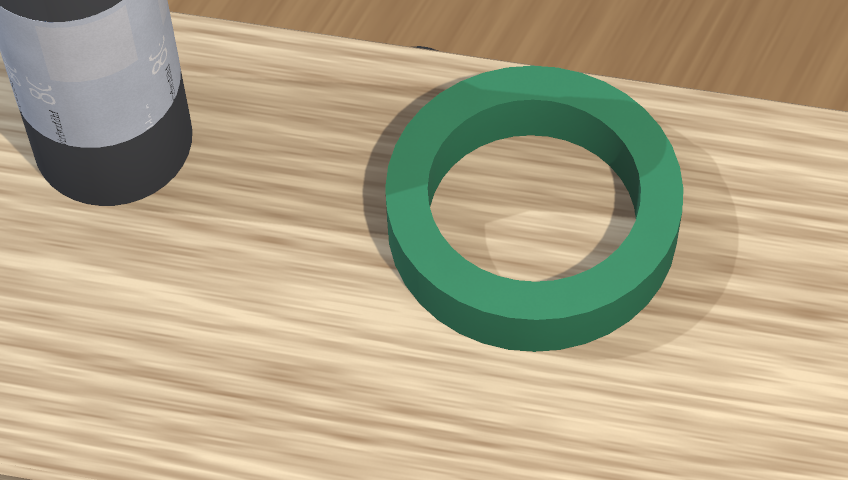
What distance separates the spot at pixel (496,371) from the camera, in metres? Reply in plain English.

0.757 meters or so.

Which is closest to the camera between the spot at pixel (1,18) and the spot at pixel (392,51)? Reply in plain English.

Going with the spot at pixel (1,18).

Given 0.54 meters, is the spot at pixel (94,217) nearer the camera than that?

no

quick q: the spot at pixel (373,165) under 1 meter from the cam?

yes

Find the distance between the spot at pixel (192,337) and the camera. (Unit: metres) Reply in plain English.

Approximately 0.766 meters.

